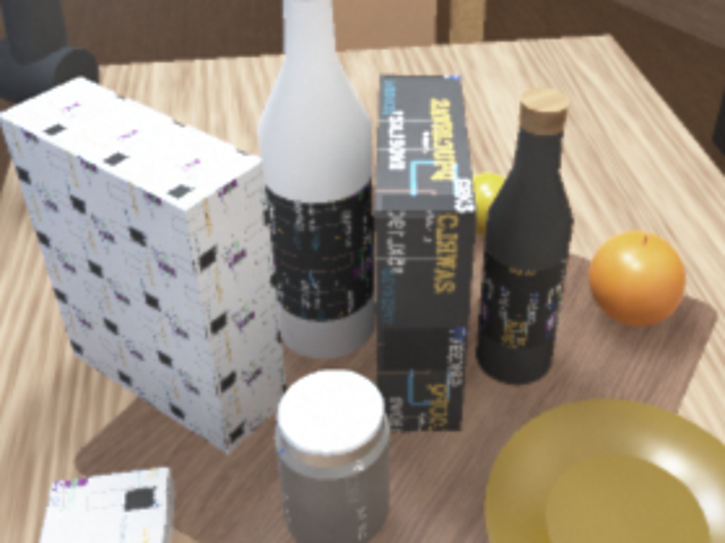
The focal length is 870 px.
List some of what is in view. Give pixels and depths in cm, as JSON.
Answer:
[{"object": "jar", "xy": [333, 461], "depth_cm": 50.0}, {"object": "box", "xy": [154, 255], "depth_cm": 53.2}, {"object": "plate", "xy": [632, 531], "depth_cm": 55.7}]

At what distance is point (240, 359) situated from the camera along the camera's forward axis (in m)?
0.585

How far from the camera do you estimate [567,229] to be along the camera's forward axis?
0.572 metres

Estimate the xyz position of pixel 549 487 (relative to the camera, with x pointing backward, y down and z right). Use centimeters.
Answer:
(-58.4, 14.4, 12.6)

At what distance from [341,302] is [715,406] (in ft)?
0.951

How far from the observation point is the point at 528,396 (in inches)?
25.54

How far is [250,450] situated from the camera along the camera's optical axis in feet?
2.048

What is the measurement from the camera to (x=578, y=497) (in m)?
0.578

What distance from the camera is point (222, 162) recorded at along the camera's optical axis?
514mm

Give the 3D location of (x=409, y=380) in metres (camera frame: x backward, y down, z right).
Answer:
(-0.593, 0.073, 0.033)

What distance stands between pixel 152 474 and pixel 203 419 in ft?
0.167

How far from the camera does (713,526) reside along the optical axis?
1.822 ft

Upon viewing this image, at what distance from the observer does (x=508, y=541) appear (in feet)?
1.796
